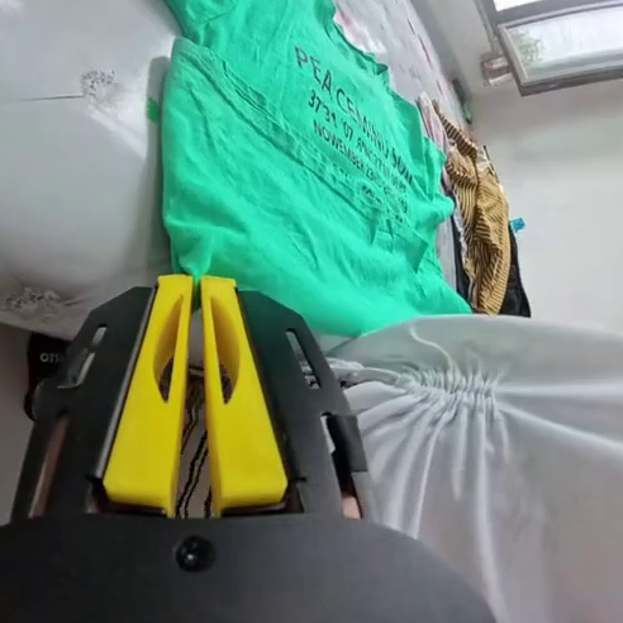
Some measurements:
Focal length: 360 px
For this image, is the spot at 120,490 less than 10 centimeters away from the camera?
yes
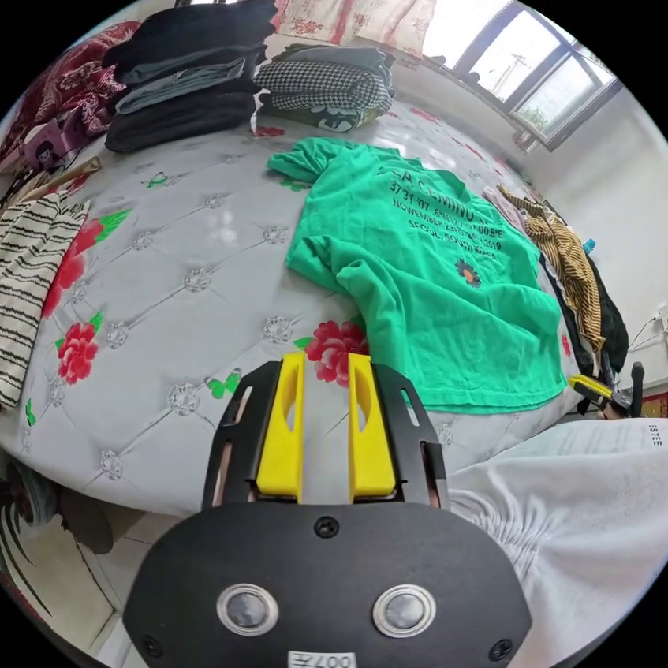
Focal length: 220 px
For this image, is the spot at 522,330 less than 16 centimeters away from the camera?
no
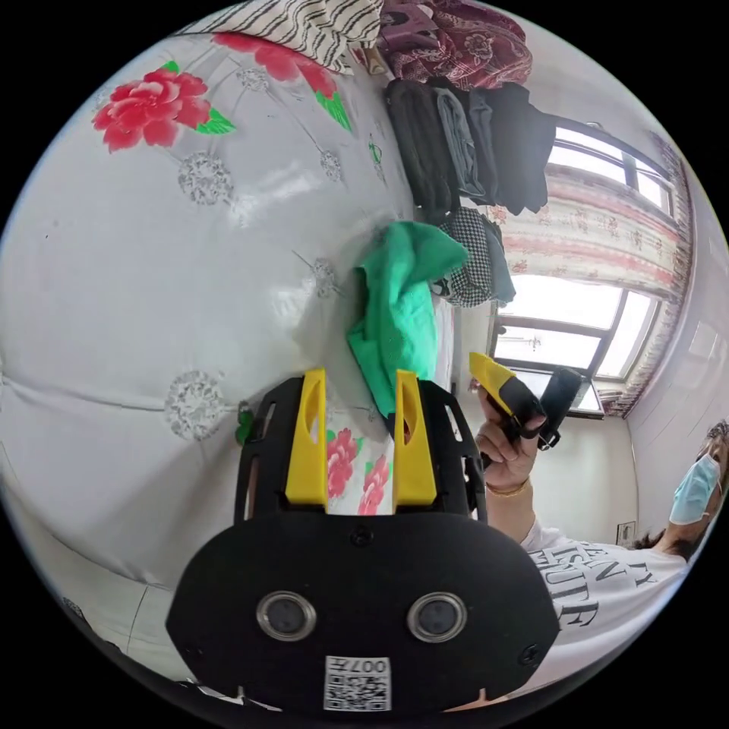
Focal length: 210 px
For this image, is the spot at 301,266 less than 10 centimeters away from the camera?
no
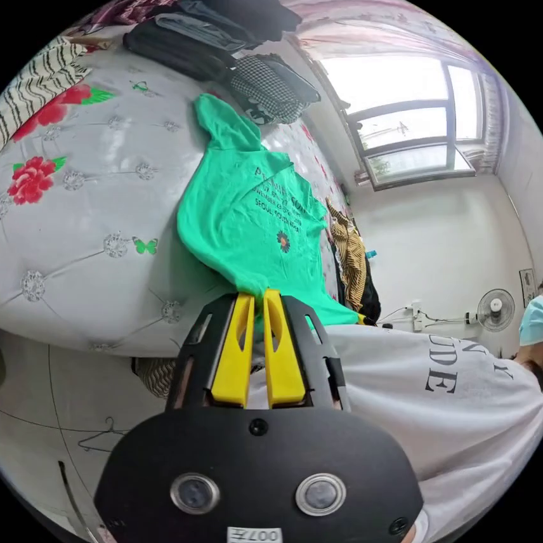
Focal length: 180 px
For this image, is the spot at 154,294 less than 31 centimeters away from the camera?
yes
